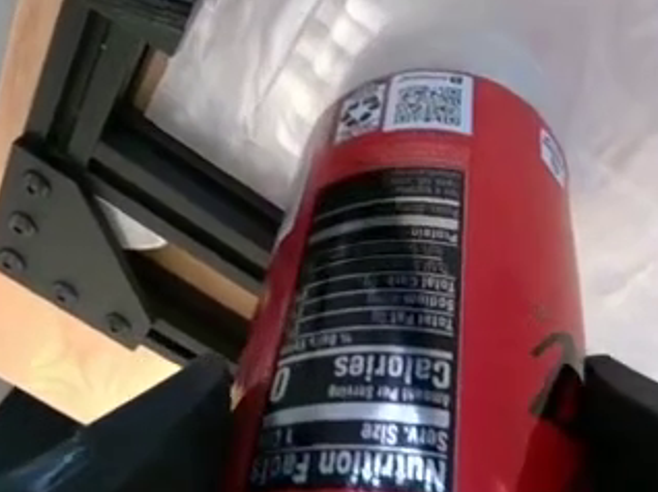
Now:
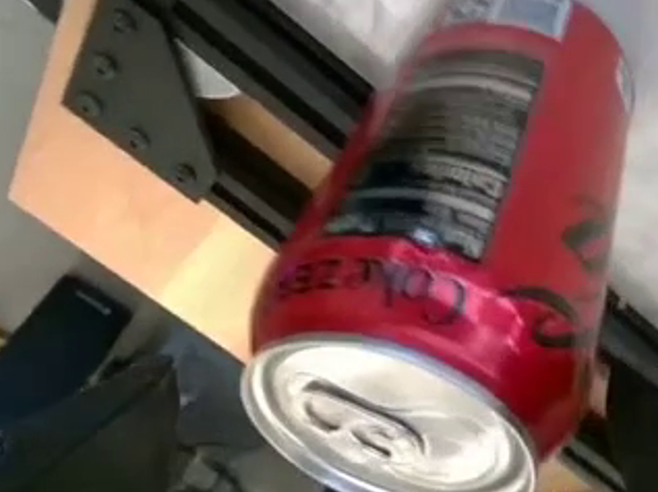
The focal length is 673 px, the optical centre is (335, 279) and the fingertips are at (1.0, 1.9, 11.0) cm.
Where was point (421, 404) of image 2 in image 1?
out of view
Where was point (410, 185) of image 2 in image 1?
[339, 396]
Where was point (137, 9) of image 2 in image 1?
[50, 170]
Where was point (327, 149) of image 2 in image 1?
[255, 288]
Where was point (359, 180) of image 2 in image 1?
[278, 393]
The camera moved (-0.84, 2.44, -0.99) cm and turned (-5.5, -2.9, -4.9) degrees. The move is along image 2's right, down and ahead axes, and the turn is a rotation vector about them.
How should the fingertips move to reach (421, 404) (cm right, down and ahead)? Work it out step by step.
Match in image 1: out of view, so can't triangulate
Estimated depth ≈ 10.5 cm
Right of the camera = (x − centre x) × depth / focal length = (421 − 335) × 10.5 / 673 = 1.3 cm
Down from the camera = (y − centre y) × depth / focal length = (404 − 279) × 10.5 / 673 = 2.0 cm
Offset = (right, down, depth) − fingertips = (1.3, 2.0, 10.5) − (1.0, 1.9, 11.0) = (0.3, 0.1, -0.5) cm
Would the fingertips close on that exact spot? yes
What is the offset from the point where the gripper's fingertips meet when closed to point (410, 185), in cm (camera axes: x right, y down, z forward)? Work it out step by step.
Match in image 1: (339, 396)
Lens distortion: small
Corrected for the turn = (339, 396) rotated by (5.5, 2.9, 4.9) degrees = (366, 332)
Parallax in y = 332 − 185 = 147 px
Pixels from centre = 332 − 279 = 53 px
Depth = (focal length × move down − pixels from centre × move ahead) / parallax = (673 × 2.44 − 53 × (-0.99)) / 147 = (1642.12 − (-52.47)) / 147 = 1694.59 / 147 = 11.5 cm
Right of the camera = (x − centre x) × depth / focal length = (410 − 335) × 11.5 / 673 = 1.3 cm
Down from the camera = (y − centre y) × depth / focal length = (185 − 279) × 11.5 / 673 = -1.6 cm
Offset = (right, down, depth) − fingertips = (1.3, -1.6, 11.5) − (1.0, 1.9, 11.0) = (0.3, -3.5, 0.5) cm
Would the fingertips close on that exact spot? no
